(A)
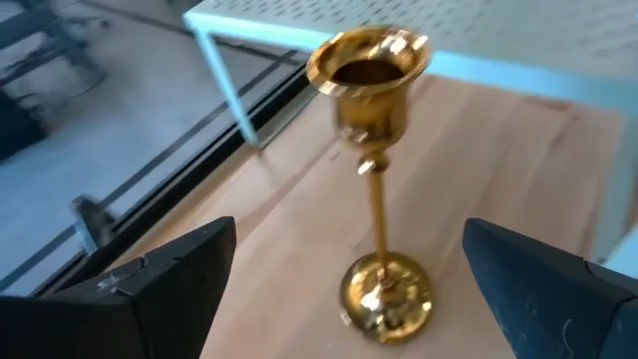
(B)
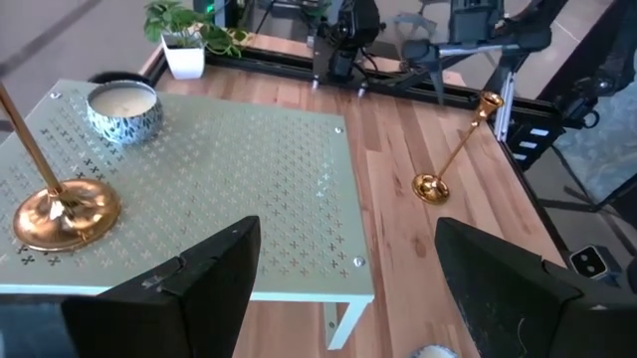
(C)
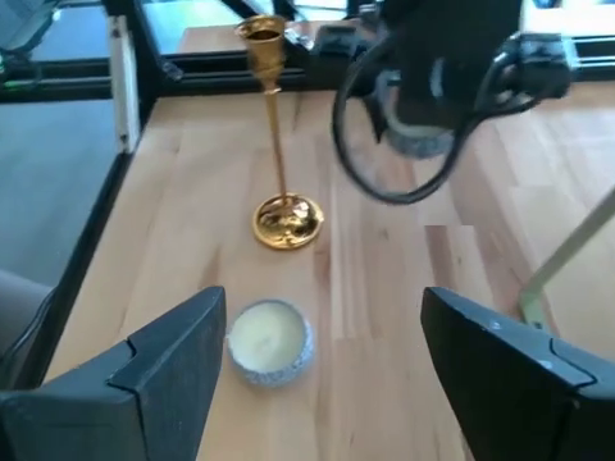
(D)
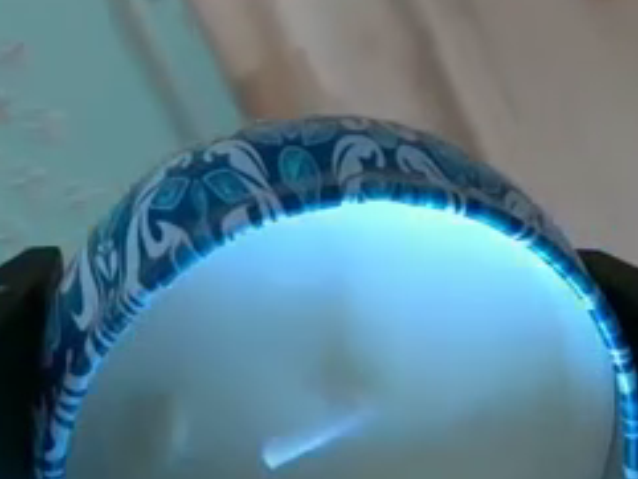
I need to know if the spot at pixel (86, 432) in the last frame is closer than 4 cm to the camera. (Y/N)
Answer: N
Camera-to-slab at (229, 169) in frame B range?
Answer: Roughly 31.2 cm
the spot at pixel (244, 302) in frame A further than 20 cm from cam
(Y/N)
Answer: Y
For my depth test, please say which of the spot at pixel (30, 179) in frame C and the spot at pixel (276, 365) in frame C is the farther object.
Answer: The spot at pixel (30, 179) in frame C
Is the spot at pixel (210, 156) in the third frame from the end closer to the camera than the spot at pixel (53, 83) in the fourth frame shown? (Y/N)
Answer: N
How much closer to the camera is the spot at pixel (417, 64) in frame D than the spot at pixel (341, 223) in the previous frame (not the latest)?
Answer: 8.9 cm
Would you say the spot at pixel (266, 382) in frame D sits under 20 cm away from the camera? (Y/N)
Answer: Y
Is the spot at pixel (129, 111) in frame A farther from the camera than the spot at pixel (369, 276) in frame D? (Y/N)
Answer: Y
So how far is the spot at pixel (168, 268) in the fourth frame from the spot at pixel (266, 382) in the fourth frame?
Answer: Roughly 2.1 cm
